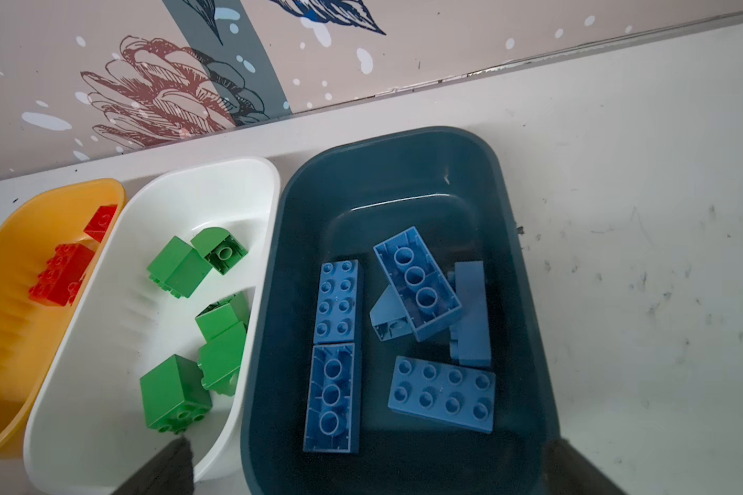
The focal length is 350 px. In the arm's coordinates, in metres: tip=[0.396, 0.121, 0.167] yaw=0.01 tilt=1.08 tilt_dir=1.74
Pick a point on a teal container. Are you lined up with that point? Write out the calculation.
Teal container: at (438, 485)
Spot straight below the gripper: (434, 483)
Offset right in the image ≈ 0.002 m
Offset up in the image ≈ 0.000 m
Image right, in the arm's axes = (cos(yaw), sin(yaw)) = (cos(0.01), sin(0.01)) = (1.000, 0.010)
Image up, in the arm's axes = (-sin(yaw), cos(yaw)) = (-0.010, 1.000)
Move = offset right * image right + offset up * image up = 0.002 * (1.000, 0.010) + 0.000 * (-0.010, 1.000) = (0.002, 0.000) m
Goal = tip + move = (0.396, 0.121) + (0.002, 0.000) = (0.398, 0.121) m
Length of the move = sqrt(0.002^2 + 0.000^2) = 0.002 m
Lined up (within 0.02 m)? 0.002 < 0.02, so yes
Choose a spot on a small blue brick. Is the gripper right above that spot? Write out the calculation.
Small blue brick: at (444, 393)
Spot straight below the gripper: (434, 483)
Offset right in the image ≈ 0.013 m
Offset up in the image ≈ 0.045 m
Image right, in the arm's axes = (cos(yaw), sin(yaw)) = (cos(0.01), sin(0.01)) = (1.000, 0.010)
Image up, in the arm's axes = (-sin(yaw), cos(yaw)) = (-0.010, 1.000)
Move = offset right * image right + offset up * image up = 0.013 * (1.000, 0.010) + 0.045 * (-0.010, 1.000) = (0.013, 0.045) m
Goal = tip + move = (0.396, 0.121) + (0.013, 0.045) = (0.409, 0.166) m
Length of the move = sqrt(0.013^2 + 0.045^2) = 0.047 m
Lined up (within 0.02 m)? 0.047 >= 0.02, so no
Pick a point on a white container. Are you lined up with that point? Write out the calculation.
White container: at (88, 441)
Spot straight below the gripper: (434, 483)
Offset right in the image ≈ -0.246 m
Offset up in the image ≈ 0.027 m
Image right, in the arm's axes = (cos(yaw), sin(yaw)) = (cos(0.01), sin(0.01)) = (1.000, 0.010)
Image up, in the arm's axes = (-sin(yaw), cos(yaw)) = (-0.010, 1.000)
Move = offset right * image right + offset up * image up = -0.246 * (1.000, 0.010) + 0.027 * (-0.010, 1.000) = (-0.246, 0.025) m
Goal = tip + move = (0.396, 0.121) + (-0.246, 0.025) = (0.150, 0.146) m
Length of the move = sqrt((-0.246)^2 + 0.025^2) = 0.247 m
Lined up (within 0.02 m)? 0.247 >= 0.02, so no
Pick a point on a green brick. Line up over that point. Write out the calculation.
Green brick: at (175, 397)
Spot straight below the gripper: (434, 483)
Offset right in the image ≈ -0.175 m
Offset up in the image ≈ 0.051 m
Image right, in the arm's axes = (cos(yaw), sin(yaw)) = (cos(0.01), sin(0.01)) = (1.000, 0.010)
Image up, in the arm's axes = (-sin(yaw), cos(yaw)) = (-0.010, 1.000)
Move = offset right * image right + offset up * image up = -0.175 * (1.000, 0.010) + 0.051 * (-0.010, 1.000) = (-0.176, 0.049) m
Goal = tip + move = (0.396, 0.121) + (-0.176, 0.049) = (0.220, 0.170) m
Length of the move = sqrt((-0.176)^2 + 0.049^2) = 0.183 m
Lined up before moving (within 0.02 m)? 0.183 >= 0.02, so no
